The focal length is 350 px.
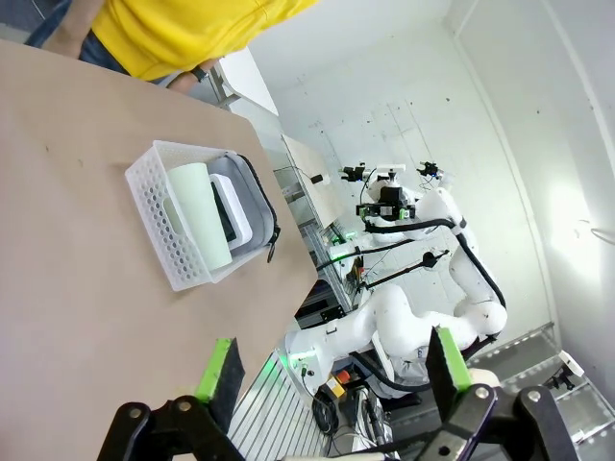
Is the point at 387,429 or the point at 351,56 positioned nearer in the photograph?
the point at 387,429

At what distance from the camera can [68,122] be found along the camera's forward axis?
14.78 inches

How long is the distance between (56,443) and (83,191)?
0.295 m

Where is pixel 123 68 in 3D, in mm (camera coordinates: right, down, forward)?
(-380, -346, 594)

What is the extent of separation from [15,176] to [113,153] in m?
0.188

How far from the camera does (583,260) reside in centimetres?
237.6

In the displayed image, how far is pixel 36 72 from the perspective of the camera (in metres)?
0.329

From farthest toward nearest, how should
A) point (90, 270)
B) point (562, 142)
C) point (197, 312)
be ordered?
point (562, 142), point (197, 312), point (90, 270)

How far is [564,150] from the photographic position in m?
2.132

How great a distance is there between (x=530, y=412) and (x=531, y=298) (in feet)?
13.216

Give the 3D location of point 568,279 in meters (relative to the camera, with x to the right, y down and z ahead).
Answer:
(2.584, 0.438, 2.753)

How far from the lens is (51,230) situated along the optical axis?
1.015 ft

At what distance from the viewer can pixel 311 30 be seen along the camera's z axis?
8.725ft

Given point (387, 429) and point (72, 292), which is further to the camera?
point (387, 429)

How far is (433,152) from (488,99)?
0.808 meters

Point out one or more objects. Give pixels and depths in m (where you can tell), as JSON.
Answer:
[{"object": "basket", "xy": [159, 216], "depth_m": 0.457}, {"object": "cup", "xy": [200, 216]}]

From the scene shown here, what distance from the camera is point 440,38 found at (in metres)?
2.991

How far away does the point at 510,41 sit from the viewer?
2.108 meters
